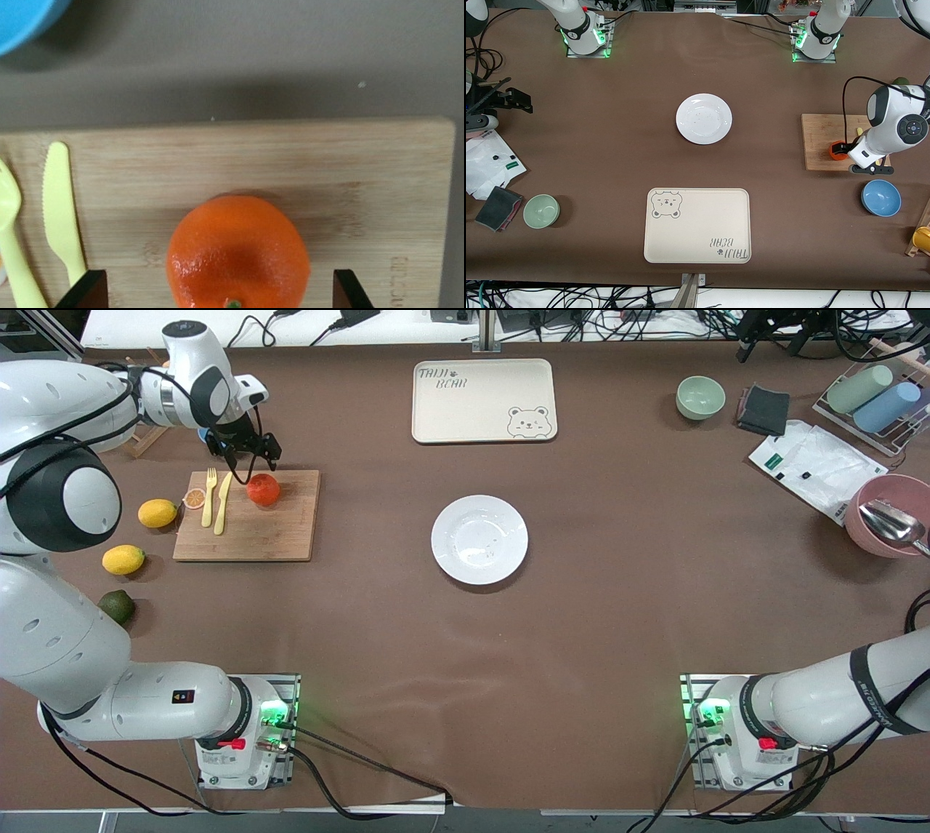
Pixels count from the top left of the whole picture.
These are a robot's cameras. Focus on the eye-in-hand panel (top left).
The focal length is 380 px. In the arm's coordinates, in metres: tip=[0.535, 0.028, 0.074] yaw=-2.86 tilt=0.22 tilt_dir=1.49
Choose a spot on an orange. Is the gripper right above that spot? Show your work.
Orange: at (237, 267)
Spot straight below the gripper: (227, 251)
Offset right in the image: about 0.005 m
Offset up in the image: about -0.008 m
Image right, in the arm's axes = (cos(yaw), sin(yaw)) = (cos(-2.86), sin(-2.86)) = (-0.961, -0.278)
Image up, in the arm's axes = (-sin(yaw), cos(yaw)) = (0.278, -0.961)
Move = offset right * image right + offset up * image up = 0.005 * (-0.961, -0.278) + (-0.008) * (0.278, -0.961) = (-0.007, 0.006) m
Goal = tip + move = (0.535, 0.028) + (-0.007, 0.006) = (0.528, 0.034) m
Distance to move = sqrt((-0.007)^2 + 0.006^2) = 0.009 m
Lined up (within 0.02 m)? 0.009 < 0.02, so yes
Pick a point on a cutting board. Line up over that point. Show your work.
Cutting board: at (362, 180)
Spot straight below the gripper: (227, 251)
Offset right in the image: about 0.073 m
Offset up in the image: about 0.015 m
Image right, in the arm's axes = (cos(yaw), sin(yaw)) = (cos(-2.86), sin(-2.86)) = (-0.961, -0.278)
Image up, in the arm's axes = (-sin(yaw), cos(yaw)) = (0.278, -0.961)
Move = offset right * image right + offset up * image up = 0.073 * (-0.961, -0.278) + 0.015 * (0.278, -0.961) = (-0.066, -0.035) m
Goal = tip + move = (0.535, 0.028) + (-0.066, -0.035) = (0.469, -0.007) m
Distance to move = sqrt((-0.066)^2 + (-0.035)^2) = 0.075 m
Lined up to begin with (within 0.02 m)? 0.075 >= 0.02, so no
